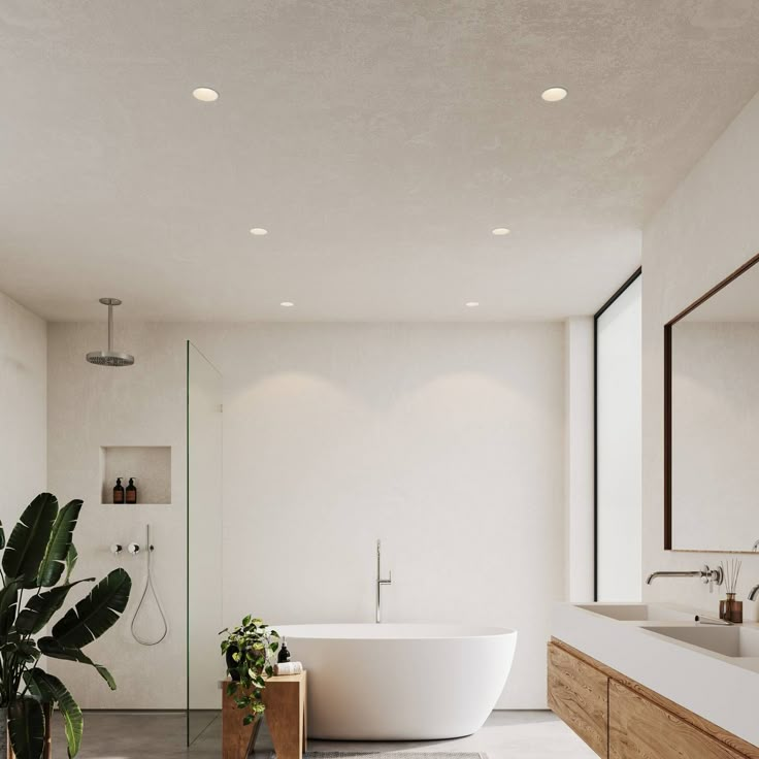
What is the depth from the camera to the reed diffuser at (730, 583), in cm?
282.0
